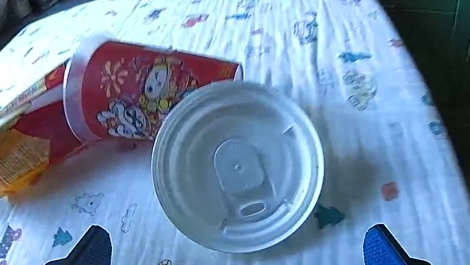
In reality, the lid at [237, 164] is 10 cm wide.
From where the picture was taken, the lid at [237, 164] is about 19 cm away.
